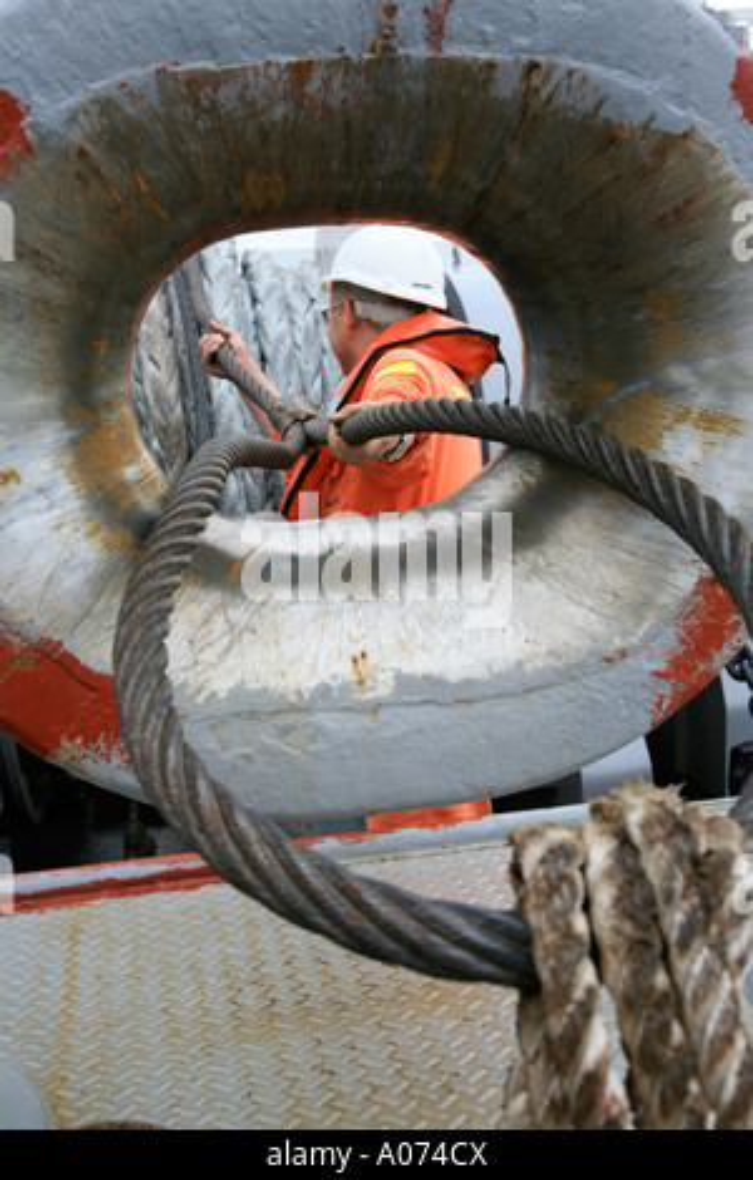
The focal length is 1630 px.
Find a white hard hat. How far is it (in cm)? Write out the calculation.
Pixel: (390, 264)
Opposite edges: (337, 252), (443, 279)
Size in pixels = √((443 - 337)² + (279 - 252)²) = 109 px
Physical size ≈ 26.4 cm
Depth = focal length · physical size / size in pixels = 1630 · 26.4 / 109 = 394.8 cm
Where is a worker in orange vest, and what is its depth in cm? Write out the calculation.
Pixel: (380, 372)
Opposite edges: (375, 227), (405, 824)
Size in pixels = √((405 - 375)² + (824 - 227)²) = 598 px
Physical size ≈ 136.1 cm
Depth = focal length · physical size / size in pixels = 1630 · 136.1 / 598 = 371.0 cm
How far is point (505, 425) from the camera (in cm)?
247.3
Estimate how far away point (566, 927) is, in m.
1.87
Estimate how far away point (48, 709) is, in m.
2.40
